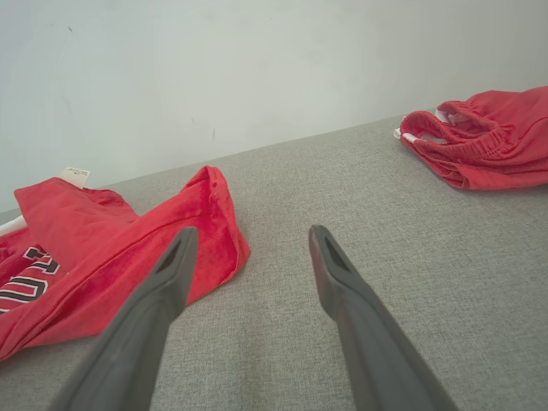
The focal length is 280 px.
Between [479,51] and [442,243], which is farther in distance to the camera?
[479,51]

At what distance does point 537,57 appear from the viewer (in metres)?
0.529

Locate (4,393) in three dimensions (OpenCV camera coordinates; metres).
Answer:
(-0.184, 0.128, 0.165)

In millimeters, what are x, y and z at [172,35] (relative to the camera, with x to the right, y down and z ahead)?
(-182, -305, 509)

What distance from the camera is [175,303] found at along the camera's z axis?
0.082 metres

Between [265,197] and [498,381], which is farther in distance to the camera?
[265,197]

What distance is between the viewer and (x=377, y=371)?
0.193ft

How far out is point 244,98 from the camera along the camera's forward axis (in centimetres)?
56.3

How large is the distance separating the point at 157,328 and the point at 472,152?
0.251m

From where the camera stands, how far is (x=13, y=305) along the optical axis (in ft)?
0.705

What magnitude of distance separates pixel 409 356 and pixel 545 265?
0.568ft

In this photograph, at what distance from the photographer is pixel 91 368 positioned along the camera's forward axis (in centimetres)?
5.3

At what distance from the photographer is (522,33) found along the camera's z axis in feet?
1.674

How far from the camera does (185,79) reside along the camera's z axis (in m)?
0.545

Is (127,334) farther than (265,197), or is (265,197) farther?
(265,197)

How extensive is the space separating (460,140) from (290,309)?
203mm

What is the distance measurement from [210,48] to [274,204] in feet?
1.290

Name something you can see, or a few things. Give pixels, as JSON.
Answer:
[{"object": "garment", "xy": [69, 268]}]
